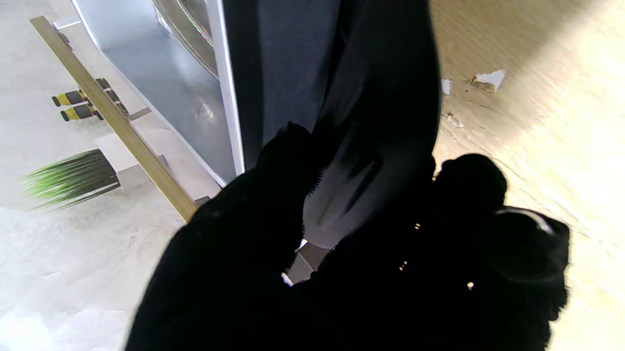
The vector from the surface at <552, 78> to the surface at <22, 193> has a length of 0.63 metres.
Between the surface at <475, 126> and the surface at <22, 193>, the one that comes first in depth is the surface at <475, 126>.
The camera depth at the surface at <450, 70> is 0.15 metres.
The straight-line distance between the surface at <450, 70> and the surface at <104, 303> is 0.52 metres.
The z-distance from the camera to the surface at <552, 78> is 0.12 metres.
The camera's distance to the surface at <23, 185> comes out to 0.40 metres.
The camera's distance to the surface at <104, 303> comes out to 0.39 metres.
